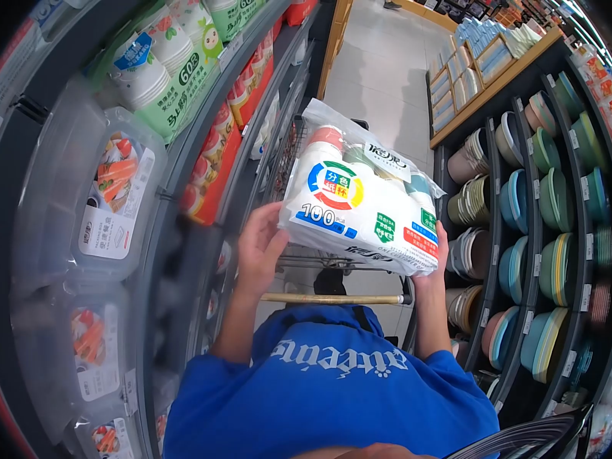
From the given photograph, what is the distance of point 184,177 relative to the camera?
34.1 cm

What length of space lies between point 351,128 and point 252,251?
28.7 cm

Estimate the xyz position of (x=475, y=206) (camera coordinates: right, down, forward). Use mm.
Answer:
(1141, -164, 1286)

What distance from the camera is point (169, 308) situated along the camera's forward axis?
0.570 m

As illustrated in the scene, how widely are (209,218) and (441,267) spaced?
560 mm

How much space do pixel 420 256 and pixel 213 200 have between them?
0.499 metres

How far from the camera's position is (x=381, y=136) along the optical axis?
1919mm

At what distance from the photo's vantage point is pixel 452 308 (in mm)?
1334

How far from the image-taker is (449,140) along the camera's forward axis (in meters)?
1.620

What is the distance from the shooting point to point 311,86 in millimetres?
1511

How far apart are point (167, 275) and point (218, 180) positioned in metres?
0.307

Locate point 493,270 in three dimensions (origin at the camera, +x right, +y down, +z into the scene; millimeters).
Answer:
(1052, 219, 996)

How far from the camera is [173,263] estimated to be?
0.582 meters

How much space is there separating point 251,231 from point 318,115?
0.829 ft

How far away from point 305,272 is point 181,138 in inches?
54.42

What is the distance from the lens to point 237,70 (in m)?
0.374

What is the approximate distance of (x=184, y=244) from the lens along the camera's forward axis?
0.585m

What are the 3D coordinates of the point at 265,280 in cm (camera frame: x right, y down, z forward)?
(-5.9, 7.3, 33.1)
